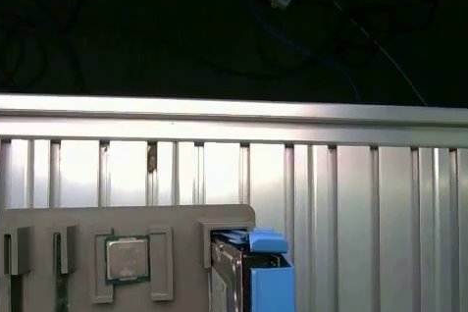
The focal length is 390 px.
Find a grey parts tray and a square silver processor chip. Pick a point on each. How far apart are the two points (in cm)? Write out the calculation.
Grey parts tray: at (100, 284), depth ≈ 30.7 cm
Square silver processor chip: at (127, 253), depth ≈ 30.9 cm
Offset in the image plane ≈ 3.2 cm
Depth offset = 30.9 − 30.7 = 0.2 cm
Straight-line distance = √(offset in the image plane² + depth offset²) = √(3.2² + 0.2²) = 3.2 cm
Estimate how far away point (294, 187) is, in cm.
34.6
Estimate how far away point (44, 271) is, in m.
0.310
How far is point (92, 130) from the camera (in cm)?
32.8
